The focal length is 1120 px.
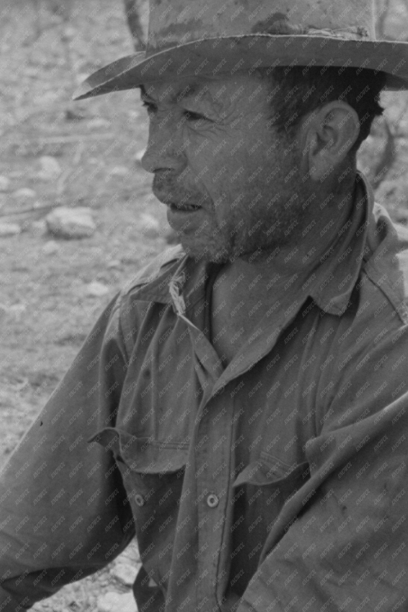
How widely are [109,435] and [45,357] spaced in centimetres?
248

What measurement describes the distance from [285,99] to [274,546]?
0.84 metres

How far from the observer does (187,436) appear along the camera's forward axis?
2.33 meters

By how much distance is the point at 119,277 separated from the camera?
5.73 meters

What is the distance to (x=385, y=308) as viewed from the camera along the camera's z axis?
208cm

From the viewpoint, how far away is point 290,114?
2094 mm

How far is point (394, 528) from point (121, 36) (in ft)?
28.1

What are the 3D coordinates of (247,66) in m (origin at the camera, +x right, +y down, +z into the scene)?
(0.08, -0.44, 2.04)

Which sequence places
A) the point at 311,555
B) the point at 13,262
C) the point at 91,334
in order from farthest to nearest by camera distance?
the point at 13,262
the point at 91,334
the point at 311,555

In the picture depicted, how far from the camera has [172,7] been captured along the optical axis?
210 centimetres

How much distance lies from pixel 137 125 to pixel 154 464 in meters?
5.89

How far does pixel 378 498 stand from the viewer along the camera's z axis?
1.96m

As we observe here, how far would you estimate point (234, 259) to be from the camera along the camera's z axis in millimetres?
2236

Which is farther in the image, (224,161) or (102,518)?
(102,518)

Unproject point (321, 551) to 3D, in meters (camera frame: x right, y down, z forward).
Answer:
(0.21, 0.43, 1.99)

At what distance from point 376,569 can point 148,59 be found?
0.99m

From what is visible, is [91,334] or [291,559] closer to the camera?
[291,559]

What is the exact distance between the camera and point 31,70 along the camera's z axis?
988 centimetres

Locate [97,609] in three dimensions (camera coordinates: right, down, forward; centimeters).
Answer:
(-32, 92, 340)

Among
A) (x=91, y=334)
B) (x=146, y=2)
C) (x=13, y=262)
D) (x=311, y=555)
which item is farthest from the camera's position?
(x=146, y=2)

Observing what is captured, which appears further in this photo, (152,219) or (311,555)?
(152,219)

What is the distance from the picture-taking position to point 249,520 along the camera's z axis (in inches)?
88.2

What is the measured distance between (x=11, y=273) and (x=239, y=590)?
3.81 m
